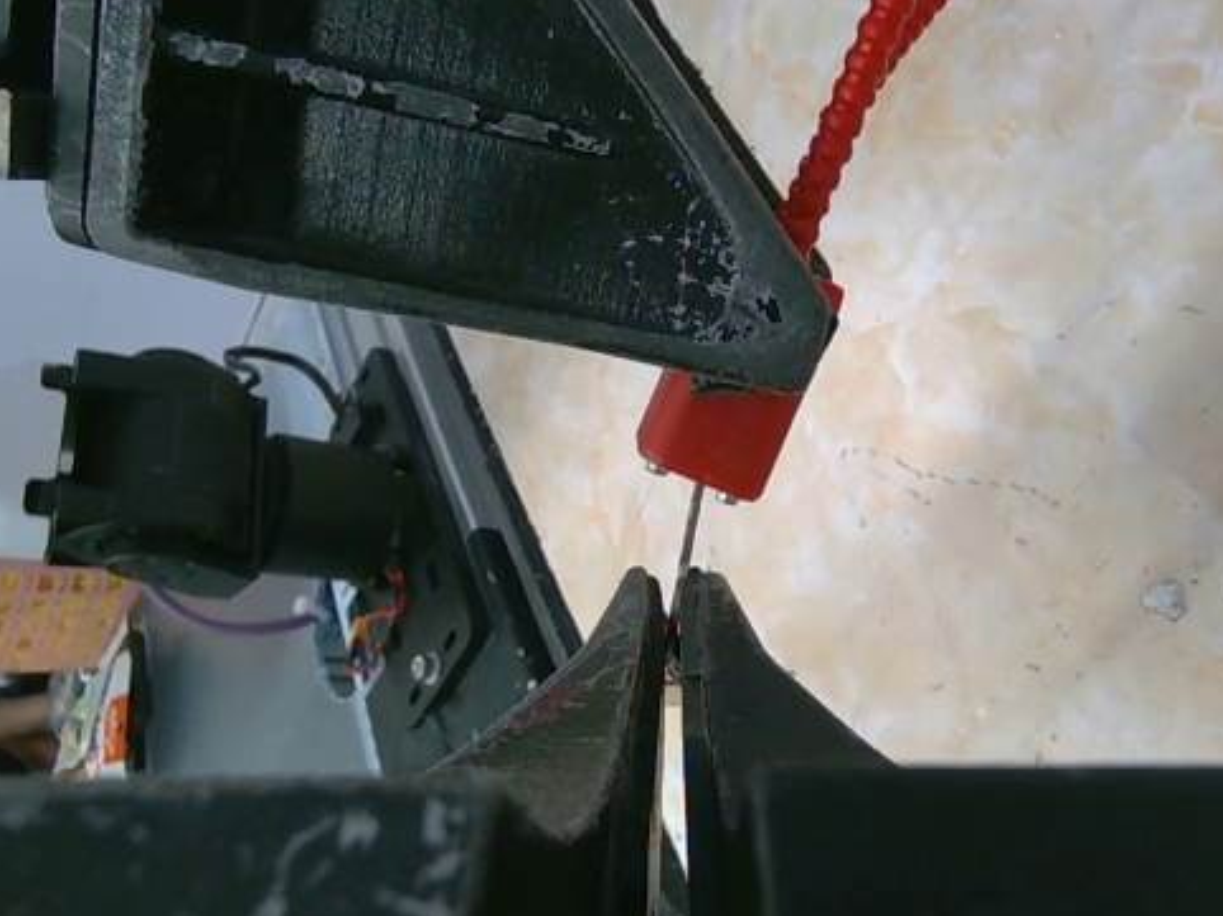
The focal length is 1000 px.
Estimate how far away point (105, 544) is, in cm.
35.6
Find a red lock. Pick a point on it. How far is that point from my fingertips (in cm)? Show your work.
Where the fingertips would meet: at (685, 587), depth ≈ 14.9 cm
Red lock: at (719, 437), depth ≈ 12.9 cm
Ahead = object depth - fingertip depth = 12.9 - 14.9 = -2.0 cm
Right of the fingertips ≈ 0.5 cm
Down from the fingertips ≈ -2.2 cm
Total distance = sqrt(ahead^2 + right^2 + down^2) = sqrt((-2.0)^2 + 0.5^2 + (-2.2)^2) = 3.0 cm
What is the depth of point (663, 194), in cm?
11.5
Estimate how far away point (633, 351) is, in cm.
12.0
